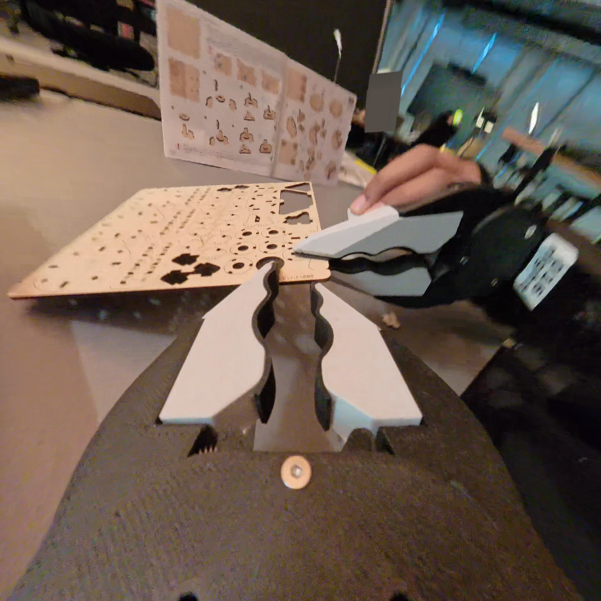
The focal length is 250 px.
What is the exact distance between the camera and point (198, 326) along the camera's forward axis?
9.4cm

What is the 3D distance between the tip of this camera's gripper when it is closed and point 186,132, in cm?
34.3

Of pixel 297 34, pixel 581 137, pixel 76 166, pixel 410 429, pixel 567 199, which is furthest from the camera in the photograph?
pixel 581 137

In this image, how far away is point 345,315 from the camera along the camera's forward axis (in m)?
0.101

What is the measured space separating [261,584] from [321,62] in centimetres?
61.7

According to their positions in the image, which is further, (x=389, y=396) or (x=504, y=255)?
(x=504, y=255)

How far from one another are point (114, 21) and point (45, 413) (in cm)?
239.6

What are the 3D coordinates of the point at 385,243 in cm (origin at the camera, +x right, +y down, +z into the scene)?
(5.2, -3.5, 15.3)

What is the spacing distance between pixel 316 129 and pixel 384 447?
54.8cm

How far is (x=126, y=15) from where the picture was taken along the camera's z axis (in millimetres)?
1166

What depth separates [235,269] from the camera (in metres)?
0.153

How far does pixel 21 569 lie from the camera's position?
0.310 feet

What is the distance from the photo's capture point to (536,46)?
4.367 m

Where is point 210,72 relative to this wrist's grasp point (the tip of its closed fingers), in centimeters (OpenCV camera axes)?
(-12.2, -29.6, 19.0)

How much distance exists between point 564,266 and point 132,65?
7.634 ft

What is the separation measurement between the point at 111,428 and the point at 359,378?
2.56 inches

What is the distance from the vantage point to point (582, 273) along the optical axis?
5.39 inches

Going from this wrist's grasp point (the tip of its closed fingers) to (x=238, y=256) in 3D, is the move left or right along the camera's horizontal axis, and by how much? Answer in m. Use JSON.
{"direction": "left", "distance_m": 0.041}

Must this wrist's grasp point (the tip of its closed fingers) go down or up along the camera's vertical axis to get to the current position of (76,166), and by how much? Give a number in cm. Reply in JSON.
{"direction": "up", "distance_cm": 12.5}

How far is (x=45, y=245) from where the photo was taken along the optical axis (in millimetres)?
185

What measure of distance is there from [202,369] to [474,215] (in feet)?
0.560

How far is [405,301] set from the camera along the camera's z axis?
0.193 m

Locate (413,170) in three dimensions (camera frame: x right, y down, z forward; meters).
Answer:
(0.073, -0.085, 0.164)

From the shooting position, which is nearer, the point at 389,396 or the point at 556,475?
the point at 389,396

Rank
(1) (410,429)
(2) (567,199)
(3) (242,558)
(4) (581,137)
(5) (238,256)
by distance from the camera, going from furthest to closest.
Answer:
1. (4) (581,137)
2. (2) (567,199)
3. (5) (238,256)
4. (1) (410,429)
5. (3) (242,558)

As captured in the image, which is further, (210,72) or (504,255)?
(210,72)

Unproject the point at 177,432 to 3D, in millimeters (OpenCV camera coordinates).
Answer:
(-30, 32, 61)
